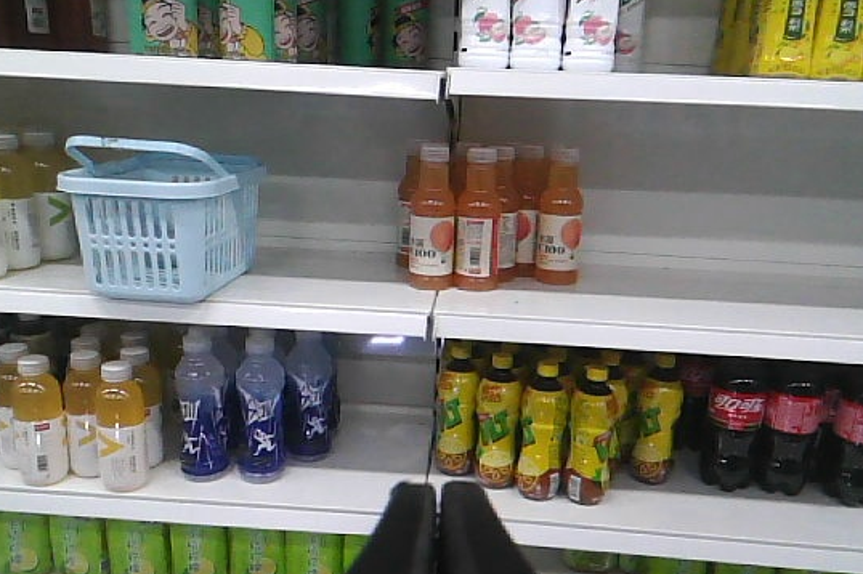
**If you swept your eyes up from the bottom edge of the picture, which of the thin blue handle or the dark cola bottle at (738, 392) would you come to first?
1: the thin blue handle
2: the dark cola bottle**
2

**Which direction, right or left, should a viewer glance to move from the coke over to the thin blue handle in this picture?
1: right
2: left**
2

**Which direction, right or left from the camera's perspective, does the coke travel if someone pushes it directly away from the thin blue handle?
1: right
2: left**
1

**If a curtain were drawn across the photo starting from the left edge, would the basket at (164, 215) be hidden before the centre is?
1: yes
2: no**
1

**Which image direction, right or left, takes a centred tool toward the basket at (164, 215)?
1: left
2: right**
1

